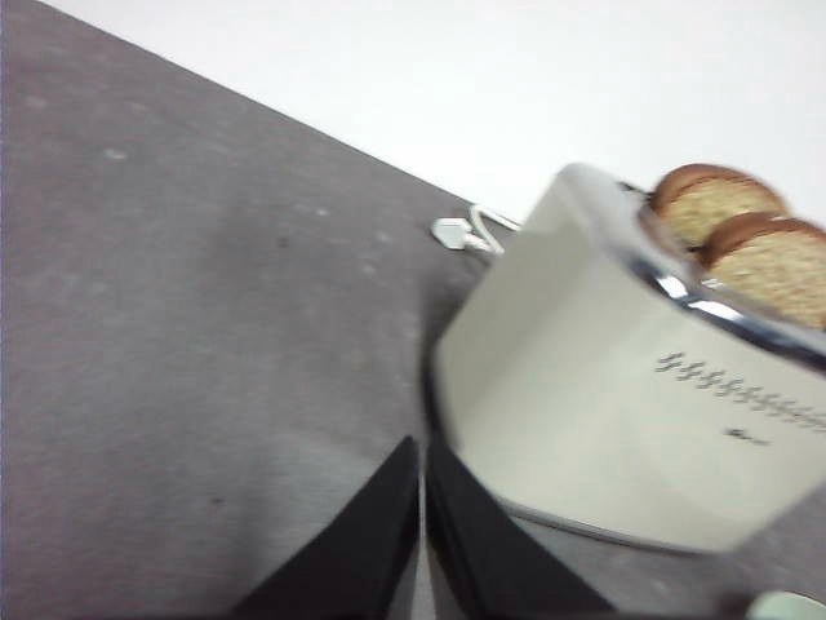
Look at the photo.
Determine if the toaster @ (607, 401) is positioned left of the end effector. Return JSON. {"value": false}
